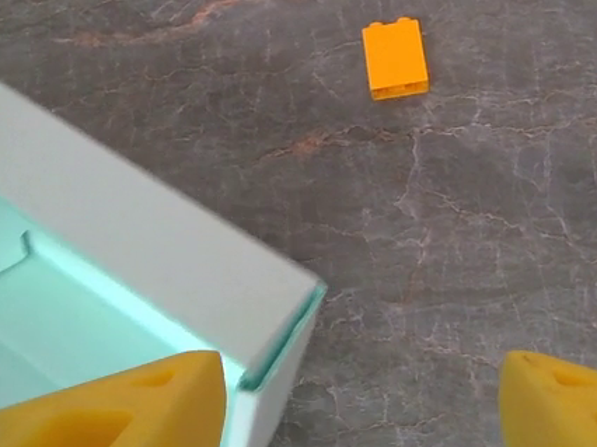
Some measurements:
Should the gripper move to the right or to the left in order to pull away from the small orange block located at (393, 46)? Left
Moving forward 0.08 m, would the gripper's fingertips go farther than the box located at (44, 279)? Nope
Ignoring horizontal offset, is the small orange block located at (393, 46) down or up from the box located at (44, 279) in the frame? Up
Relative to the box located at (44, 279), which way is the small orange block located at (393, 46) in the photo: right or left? Right
